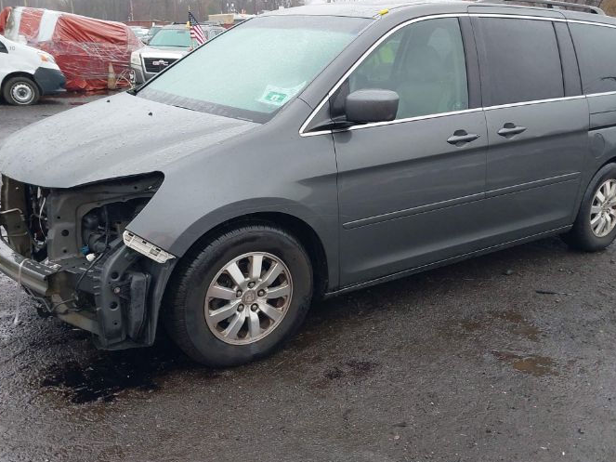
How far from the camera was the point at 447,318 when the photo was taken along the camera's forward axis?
4170 millimetres

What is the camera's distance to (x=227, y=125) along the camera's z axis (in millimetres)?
3501

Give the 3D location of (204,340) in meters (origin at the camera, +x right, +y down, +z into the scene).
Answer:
(-0.52, 0.55, 3.34)

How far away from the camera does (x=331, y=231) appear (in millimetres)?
3603

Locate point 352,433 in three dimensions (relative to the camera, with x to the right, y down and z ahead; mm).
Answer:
(201, 909, 2980)

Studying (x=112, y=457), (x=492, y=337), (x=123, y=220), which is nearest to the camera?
(x=112, y=457)

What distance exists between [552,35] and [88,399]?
389 centimetres

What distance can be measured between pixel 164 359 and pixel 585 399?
7.19 feet

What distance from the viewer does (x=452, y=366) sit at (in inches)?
141

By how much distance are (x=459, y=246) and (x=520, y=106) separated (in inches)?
41.3

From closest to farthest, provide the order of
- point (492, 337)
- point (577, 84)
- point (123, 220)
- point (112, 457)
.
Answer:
point (112, 457)
point (123, 220)
point (492, 337)
point (577, 84)

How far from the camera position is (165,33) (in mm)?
18548

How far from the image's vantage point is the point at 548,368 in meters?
3.58

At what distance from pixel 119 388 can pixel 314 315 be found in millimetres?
1343

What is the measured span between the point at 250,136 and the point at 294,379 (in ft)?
4.16

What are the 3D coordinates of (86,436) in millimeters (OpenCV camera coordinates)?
(-959, 891, 2928)

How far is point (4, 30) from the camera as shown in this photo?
17.1m

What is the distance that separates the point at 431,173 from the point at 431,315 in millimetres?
932

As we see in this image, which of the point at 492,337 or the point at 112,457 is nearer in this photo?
the point at 112,457

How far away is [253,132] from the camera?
11.1 feet

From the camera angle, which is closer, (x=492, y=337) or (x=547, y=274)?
(x=492, y=337)

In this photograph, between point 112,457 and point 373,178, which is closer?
point 112,457

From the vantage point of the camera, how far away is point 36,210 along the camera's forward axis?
3.61 m
